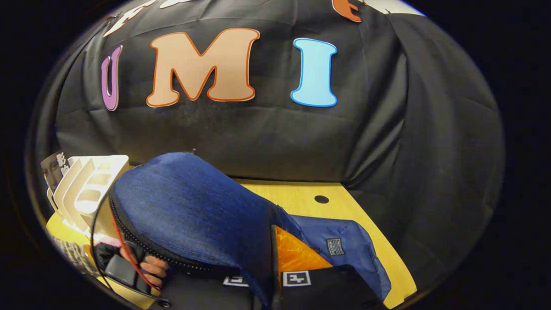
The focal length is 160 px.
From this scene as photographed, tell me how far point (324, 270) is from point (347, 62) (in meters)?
0.689

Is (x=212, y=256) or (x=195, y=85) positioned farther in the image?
(x=195, y=85)

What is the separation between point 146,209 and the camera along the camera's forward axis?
0.238 ft

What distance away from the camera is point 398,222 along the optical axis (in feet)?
1.993

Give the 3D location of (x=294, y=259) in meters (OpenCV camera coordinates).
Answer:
(0.014, 0.080, 0.087)

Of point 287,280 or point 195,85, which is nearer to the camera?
point 287,280

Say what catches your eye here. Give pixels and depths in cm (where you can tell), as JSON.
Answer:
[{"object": "book", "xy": [53, 167]}, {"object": "schoolbag", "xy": [186, 215], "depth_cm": 8.5}, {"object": "orange panel", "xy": [297, 255], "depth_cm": 9.2}, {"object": "white bookshelf", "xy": [91, 188]}, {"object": "wooden table", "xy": [307, 197], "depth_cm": 49.8}]

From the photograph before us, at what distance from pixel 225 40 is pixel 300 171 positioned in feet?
1.885

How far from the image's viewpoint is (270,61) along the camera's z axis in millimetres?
436

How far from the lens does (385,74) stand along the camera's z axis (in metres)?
0.525

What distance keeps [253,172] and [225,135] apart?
0.594 feet

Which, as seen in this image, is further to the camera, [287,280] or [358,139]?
[358,139]

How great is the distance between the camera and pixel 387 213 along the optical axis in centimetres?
69.6

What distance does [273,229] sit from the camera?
4.97 inches

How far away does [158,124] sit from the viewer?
0.447 metres

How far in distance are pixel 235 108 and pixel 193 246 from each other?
471 millimetres

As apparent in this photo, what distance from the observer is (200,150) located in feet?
1.703

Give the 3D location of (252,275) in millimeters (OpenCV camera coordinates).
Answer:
(-12, 78, 68)
